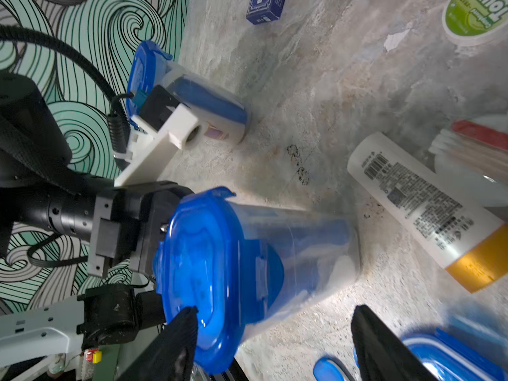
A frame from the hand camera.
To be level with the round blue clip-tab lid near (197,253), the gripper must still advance 32 mm.
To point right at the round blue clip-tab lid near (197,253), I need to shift 41 mm to the left and 5 mm up.
